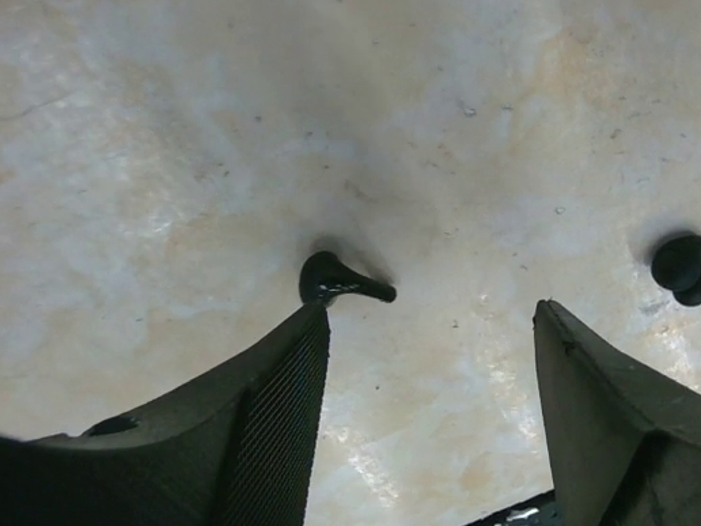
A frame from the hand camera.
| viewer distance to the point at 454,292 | 193 mm. |
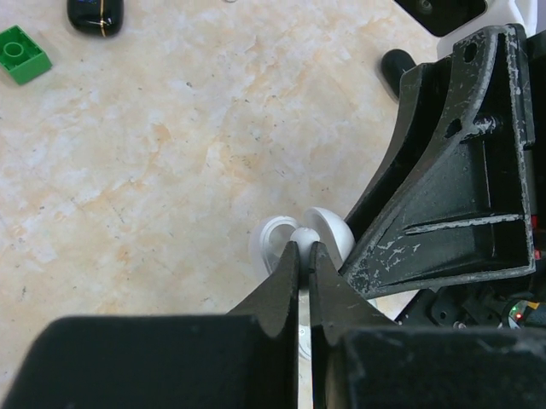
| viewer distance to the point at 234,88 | 373 mm. |
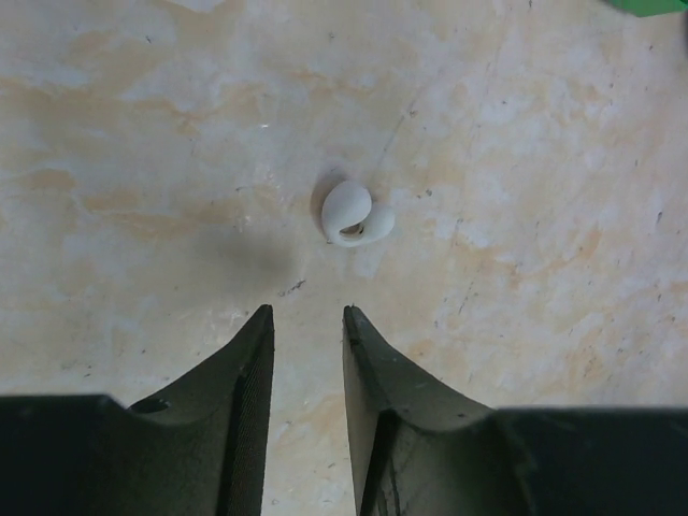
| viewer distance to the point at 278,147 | 154 mm. |
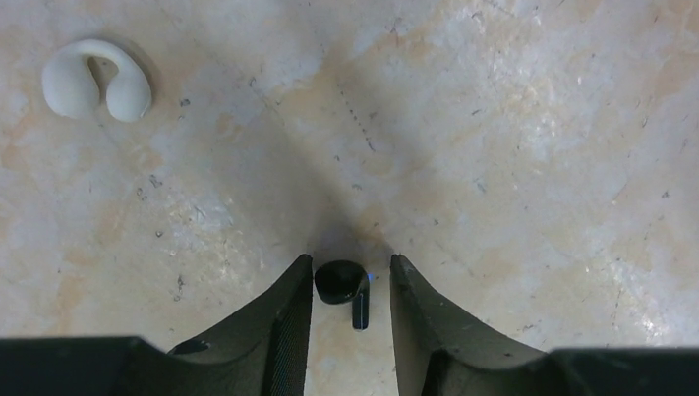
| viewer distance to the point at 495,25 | 129 mm. |
